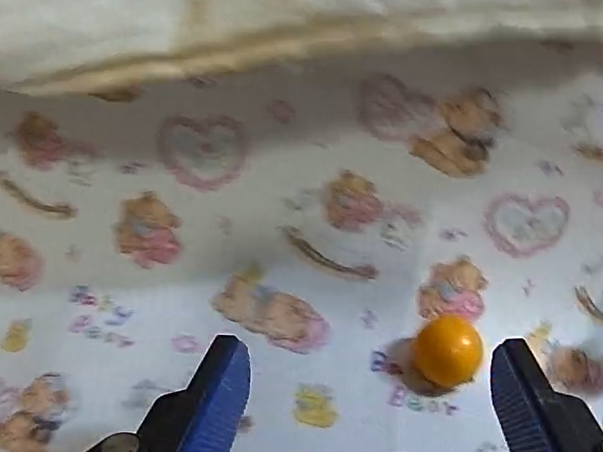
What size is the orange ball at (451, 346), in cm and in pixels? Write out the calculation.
Actual size: about 2.8 cm
Opposite edges: (427, 380), (469, 322)
Size in the image = sqrt((469 - 427)^2 + (380 - 322)^2) = 72 px
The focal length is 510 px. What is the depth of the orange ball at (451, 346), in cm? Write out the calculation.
Distance = focal length * actual size / size in the image = 510 * 2.8 / 72 = 19.8 cm
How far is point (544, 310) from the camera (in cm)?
22.2
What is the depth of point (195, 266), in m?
0.206
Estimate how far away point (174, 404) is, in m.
0.084
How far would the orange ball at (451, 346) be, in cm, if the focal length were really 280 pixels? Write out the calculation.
Distance = focal length * actual size / size in the image = 280 * 2.8 / 72 = 10.9 cm
